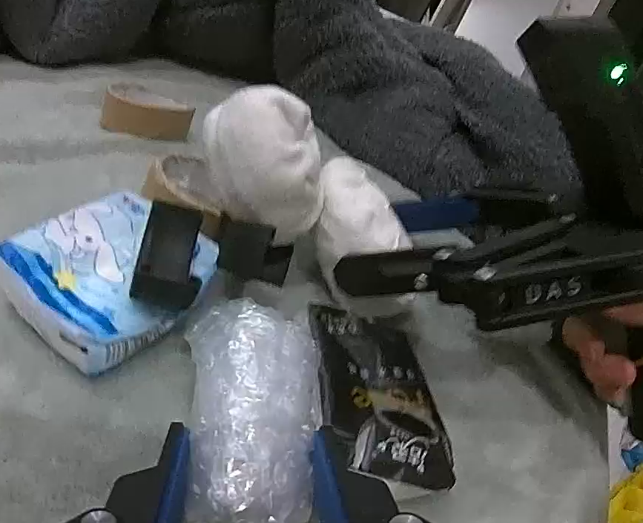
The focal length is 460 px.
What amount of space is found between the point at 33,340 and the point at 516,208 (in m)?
0.220

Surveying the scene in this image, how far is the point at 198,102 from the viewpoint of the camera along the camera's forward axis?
1.042ft

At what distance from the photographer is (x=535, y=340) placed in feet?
0.891

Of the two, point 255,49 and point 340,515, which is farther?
point 255,49

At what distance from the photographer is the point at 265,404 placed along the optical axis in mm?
117

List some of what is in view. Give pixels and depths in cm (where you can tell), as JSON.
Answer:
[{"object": "black foil wrapper", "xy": [388, 410], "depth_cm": 14.3}, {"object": "crumpled clear plastic bag", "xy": [254, 395]}, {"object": "blue tissue pack", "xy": [84, 284], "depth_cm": 13.5}]

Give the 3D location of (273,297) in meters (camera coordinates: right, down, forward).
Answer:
(-0.021, 0.015, 0.195)

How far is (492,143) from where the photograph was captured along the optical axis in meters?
0.308

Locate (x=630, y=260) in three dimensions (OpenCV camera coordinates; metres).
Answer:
(0.106, -0.004, 0.130)

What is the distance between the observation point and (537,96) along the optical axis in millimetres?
301

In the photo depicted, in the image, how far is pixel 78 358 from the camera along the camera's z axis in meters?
0.122

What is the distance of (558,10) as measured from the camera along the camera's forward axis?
1.893m

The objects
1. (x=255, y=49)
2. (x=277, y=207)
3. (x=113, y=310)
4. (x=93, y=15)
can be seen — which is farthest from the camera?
(x=255, y=49)

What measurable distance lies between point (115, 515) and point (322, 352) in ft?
0.311

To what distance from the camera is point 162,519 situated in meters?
0.072

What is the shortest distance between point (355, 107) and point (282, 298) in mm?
218

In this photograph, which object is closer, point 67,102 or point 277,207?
point 277,207

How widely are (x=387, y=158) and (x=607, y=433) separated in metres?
0.252
